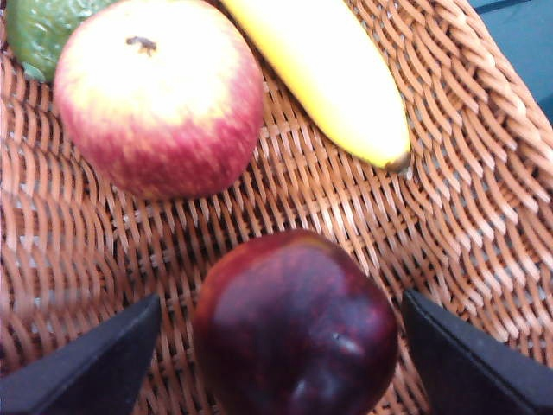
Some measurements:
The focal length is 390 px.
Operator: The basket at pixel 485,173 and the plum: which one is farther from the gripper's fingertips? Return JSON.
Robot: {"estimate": "basket"}
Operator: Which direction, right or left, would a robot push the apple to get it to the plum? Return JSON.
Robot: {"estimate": "right"}
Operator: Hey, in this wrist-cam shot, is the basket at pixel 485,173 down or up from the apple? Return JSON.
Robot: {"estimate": "down"}
